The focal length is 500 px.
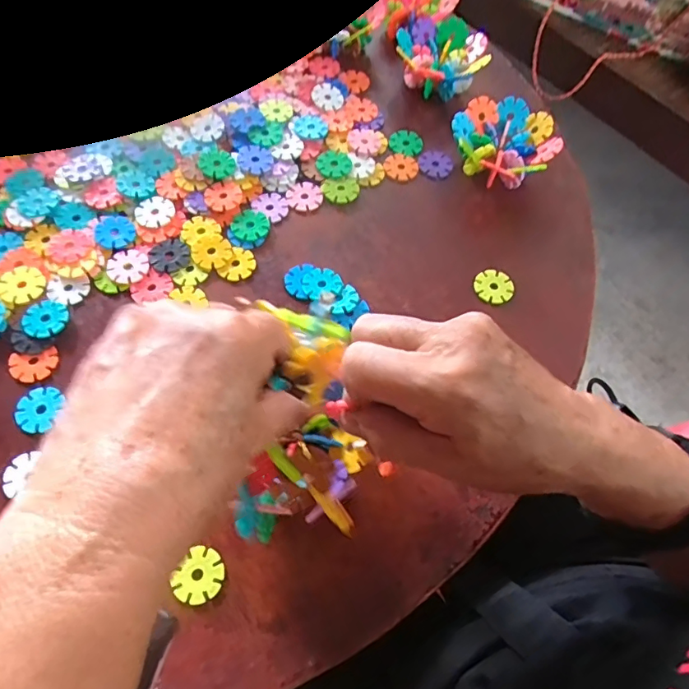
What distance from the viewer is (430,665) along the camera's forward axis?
11.71 inches

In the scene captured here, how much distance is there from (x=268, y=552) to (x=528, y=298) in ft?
0.889

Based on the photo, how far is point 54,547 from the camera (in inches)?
5.18

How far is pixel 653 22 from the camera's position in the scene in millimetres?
849

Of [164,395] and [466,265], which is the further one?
[466,265]

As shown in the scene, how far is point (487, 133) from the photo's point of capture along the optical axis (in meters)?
0.448

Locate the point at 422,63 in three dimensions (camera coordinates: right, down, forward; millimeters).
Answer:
(74, -268, 480)

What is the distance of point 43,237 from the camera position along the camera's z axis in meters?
0.401

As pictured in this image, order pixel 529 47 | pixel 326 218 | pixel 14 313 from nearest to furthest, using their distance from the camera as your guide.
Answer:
pixel 14 313 → pixel 326 218 → pixel 529 47

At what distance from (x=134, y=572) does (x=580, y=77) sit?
40.23 inches

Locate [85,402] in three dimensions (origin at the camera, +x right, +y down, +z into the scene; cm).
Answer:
(-8.4, 1.9, 16.3)

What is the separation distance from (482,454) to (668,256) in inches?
38.98

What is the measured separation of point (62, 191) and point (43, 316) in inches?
4.62

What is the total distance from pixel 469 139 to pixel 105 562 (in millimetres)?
427

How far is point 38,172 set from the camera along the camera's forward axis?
1.417ft

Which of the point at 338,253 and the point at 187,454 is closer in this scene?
the point at 187,454

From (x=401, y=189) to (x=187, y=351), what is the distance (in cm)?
33.3

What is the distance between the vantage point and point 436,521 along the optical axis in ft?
1.052

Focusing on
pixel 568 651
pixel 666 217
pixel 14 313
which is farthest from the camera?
pixel 666 217

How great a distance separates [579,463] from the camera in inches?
8.15

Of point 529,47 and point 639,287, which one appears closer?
point 529,47

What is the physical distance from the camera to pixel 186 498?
0.147 m

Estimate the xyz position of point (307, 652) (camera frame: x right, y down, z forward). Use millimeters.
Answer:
(-22, 178, 289)
